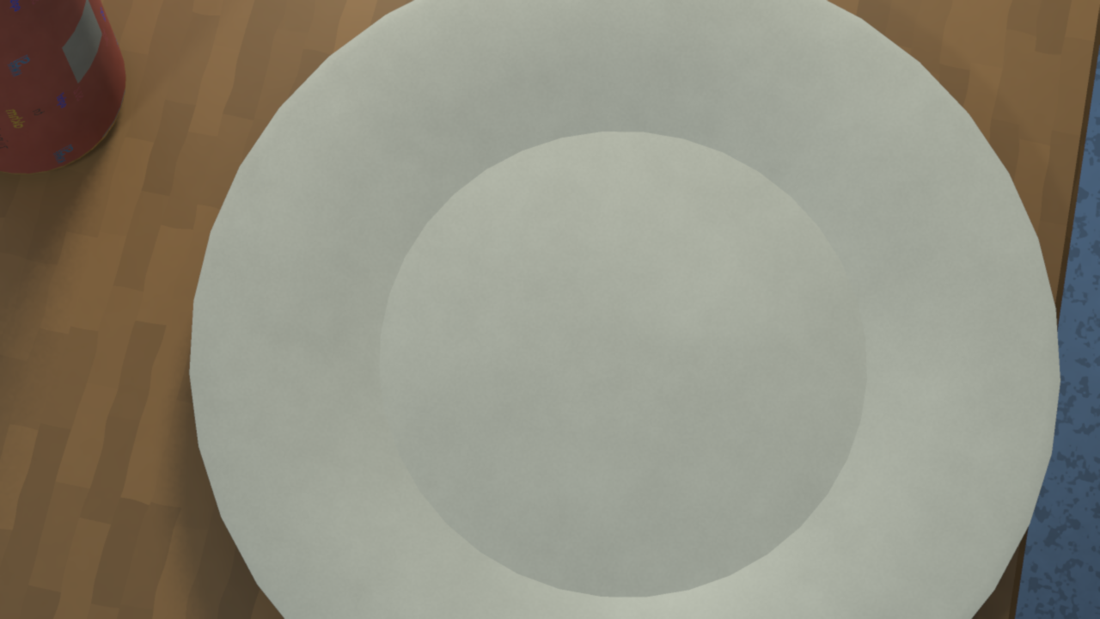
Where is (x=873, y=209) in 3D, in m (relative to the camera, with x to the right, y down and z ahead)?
(0.087, -0.027, 0.631)

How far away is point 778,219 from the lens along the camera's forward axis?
635mm

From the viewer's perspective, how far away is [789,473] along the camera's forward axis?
2.010 feet

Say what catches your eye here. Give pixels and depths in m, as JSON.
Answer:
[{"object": "plate", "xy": [624, 324], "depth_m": 0.625}]

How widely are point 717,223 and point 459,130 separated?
7.4 centimetres

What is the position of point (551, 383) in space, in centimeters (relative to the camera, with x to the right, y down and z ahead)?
(0.0, 1.9, 62.0)

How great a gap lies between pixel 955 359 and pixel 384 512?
6.08 inches

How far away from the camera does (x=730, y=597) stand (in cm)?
60.0

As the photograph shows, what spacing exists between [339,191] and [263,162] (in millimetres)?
21

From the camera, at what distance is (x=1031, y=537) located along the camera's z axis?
1.50 metres

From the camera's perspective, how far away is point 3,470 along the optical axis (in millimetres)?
616

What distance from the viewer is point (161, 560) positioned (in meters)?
0.61

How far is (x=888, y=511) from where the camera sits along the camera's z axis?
60.4cm

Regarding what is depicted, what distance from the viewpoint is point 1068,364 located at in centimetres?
153.5
